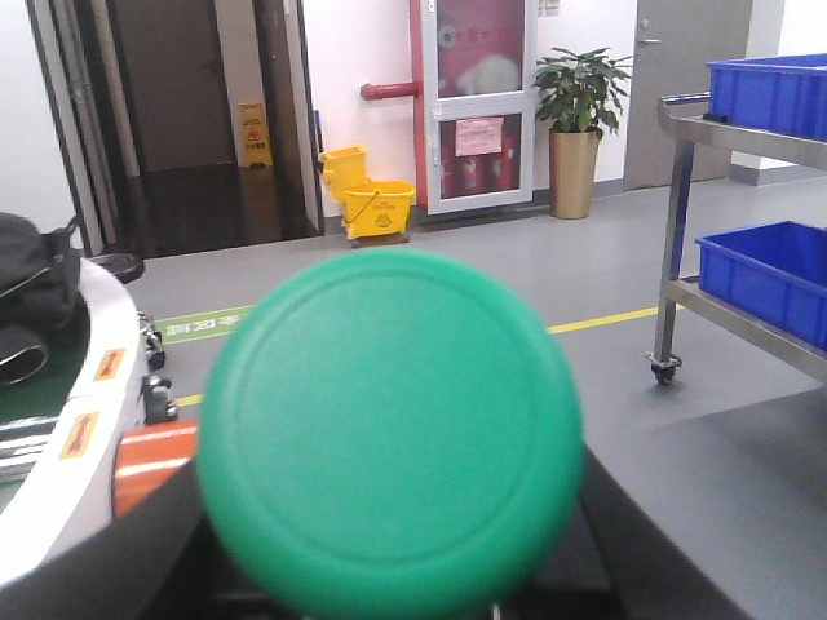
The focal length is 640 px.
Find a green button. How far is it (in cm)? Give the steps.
Location: (389, 433)
Edge pixels: (199, 434), (582, 434)
Span in pixels = 582 - 199 = 383 px
Actual span ≈ 4.3 cm
Depth = focal length * actual span / span in pixels = 640 * 4.3 / 383 = 7.2 cm
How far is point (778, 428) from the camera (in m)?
1.919
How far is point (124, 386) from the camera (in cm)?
71.3
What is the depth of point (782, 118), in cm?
156.2
